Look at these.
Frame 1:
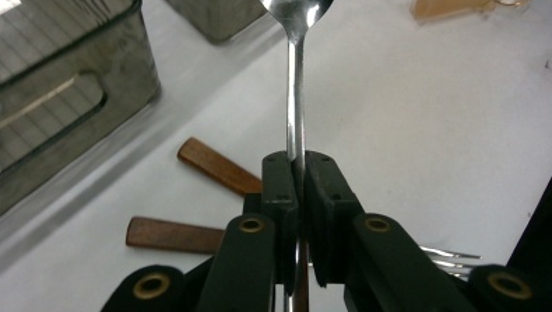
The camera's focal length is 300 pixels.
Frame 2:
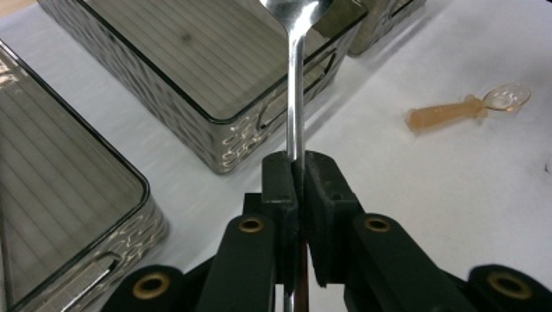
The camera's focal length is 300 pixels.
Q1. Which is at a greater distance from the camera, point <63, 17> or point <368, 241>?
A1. point <63, 17>

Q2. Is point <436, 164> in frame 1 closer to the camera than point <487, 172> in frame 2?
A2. yep

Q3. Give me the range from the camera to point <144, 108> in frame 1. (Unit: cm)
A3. ~19.2 cm

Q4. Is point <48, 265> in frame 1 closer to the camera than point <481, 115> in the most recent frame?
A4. yep

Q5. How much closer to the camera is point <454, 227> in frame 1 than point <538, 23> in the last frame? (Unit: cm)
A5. 17.5 cm

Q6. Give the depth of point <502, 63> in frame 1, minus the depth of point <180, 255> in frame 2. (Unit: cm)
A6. 6.3 cm

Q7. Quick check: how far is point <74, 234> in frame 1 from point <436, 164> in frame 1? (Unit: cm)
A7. ~23.5 cm

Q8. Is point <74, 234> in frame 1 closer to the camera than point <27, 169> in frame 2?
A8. yep

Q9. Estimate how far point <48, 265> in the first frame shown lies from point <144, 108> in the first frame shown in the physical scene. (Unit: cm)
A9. ~10.1 cm

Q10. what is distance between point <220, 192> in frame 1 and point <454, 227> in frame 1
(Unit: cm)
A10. ~15.8 cm

